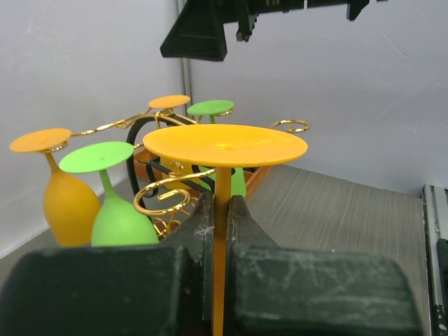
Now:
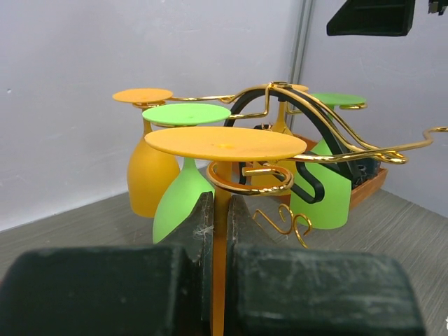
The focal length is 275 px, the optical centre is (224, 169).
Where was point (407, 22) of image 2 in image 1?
moved
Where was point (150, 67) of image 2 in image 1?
[35, 100]
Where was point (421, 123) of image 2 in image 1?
[294, 104]
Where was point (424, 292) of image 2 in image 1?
on the gripper
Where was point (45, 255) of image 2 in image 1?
on the gripper
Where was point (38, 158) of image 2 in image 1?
out of view
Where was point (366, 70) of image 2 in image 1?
[244, 65]
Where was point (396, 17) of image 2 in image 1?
moved
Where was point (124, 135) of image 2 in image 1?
[25, 175]
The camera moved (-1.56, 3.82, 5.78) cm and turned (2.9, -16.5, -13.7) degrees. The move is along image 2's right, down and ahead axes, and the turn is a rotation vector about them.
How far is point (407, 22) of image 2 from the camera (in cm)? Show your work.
Match in image 1: it moved, so can't triangulate
Depth ≈ 23.4 cm
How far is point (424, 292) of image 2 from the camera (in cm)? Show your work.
Match in image 1: it moves with the camera, so can't triangulate
Depth ≈ 3.1 cm
